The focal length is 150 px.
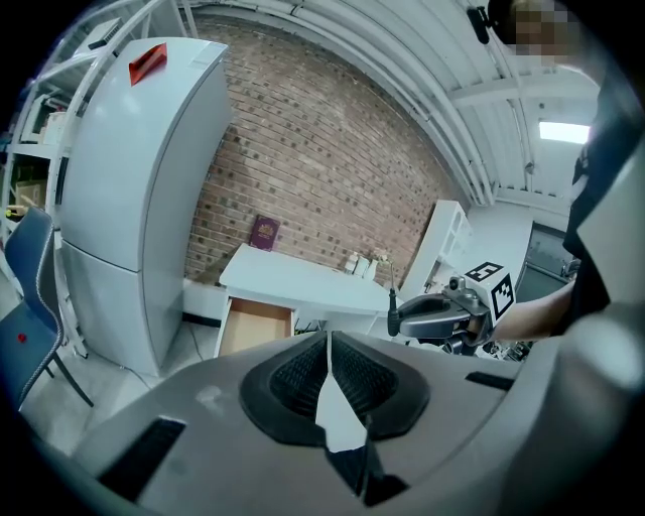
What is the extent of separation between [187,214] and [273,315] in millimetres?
743

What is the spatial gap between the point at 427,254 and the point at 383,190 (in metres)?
0.913

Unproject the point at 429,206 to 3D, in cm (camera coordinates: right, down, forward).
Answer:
(130.3, -66.4, 164.5)

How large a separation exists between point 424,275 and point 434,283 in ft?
2.318

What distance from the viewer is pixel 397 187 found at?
4.472 ft

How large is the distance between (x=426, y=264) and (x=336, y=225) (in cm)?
117.4

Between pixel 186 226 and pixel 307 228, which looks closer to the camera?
pixel 186 226

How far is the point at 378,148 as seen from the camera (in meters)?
1.152

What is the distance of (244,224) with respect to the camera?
3.147 ft

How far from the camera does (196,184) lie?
0.636 metres

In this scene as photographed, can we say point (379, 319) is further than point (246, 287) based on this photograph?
Yes

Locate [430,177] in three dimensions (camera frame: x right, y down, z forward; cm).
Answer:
(127.5, -98.8, 151.5)

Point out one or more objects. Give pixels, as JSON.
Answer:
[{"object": "screwdriver", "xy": [392, 304]}]

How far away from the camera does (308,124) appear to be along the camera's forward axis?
0.889 metres

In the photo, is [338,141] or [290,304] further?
[338,141]

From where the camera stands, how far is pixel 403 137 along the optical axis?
3.961ft

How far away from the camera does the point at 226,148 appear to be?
753 millimetres

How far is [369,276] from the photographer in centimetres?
139.6
